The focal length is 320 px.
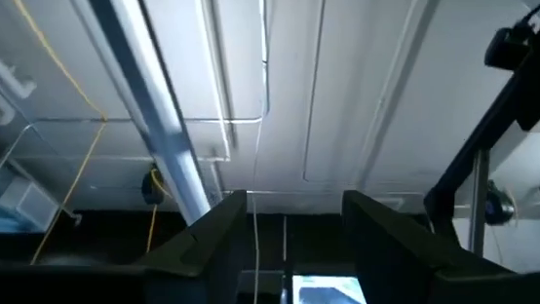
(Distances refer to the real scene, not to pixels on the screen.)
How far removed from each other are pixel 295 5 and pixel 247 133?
0.455 metres

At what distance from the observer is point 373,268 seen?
0.272ft

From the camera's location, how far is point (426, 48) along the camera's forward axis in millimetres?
838

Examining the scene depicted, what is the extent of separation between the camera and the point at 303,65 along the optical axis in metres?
0.880

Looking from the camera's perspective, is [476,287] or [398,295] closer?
[476,287]

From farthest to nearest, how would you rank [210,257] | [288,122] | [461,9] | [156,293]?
[288,122], [461,9], [210,257], [156,293]

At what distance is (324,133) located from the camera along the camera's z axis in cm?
107.3

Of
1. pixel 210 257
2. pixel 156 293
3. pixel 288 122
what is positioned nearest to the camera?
pixel 156 293

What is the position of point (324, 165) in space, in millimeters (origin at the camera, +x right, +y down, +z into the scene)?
(203, 49, 1195)

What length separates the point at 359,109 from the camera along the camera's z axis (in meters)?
0.993

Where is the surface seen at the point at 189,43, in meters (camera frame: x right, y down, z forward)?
(-0.214, -0.289, 0.830)

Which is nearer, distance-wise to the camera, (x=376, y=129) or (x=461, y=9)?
(x=461, y=9)

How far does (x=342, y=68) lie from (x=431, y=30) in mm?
237

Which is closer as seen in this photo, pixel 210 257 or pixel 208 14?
pixel 210 257

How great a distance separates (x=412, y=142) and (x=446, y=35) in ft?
1.297

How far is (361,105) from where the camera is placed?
3.226 feet

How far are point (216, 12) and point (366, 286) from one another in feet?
2.615

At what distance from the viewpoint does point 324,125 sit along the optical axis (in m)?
1.042

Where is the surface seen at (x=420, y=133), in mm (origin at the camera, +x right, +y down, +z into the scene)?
(508, -61, 1069)

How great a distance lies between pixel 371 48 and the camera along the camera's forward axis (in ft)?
2.762

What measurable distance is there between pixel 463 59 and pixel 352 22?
1.098 feet

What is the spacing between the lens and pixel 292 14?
77.4 centimetres
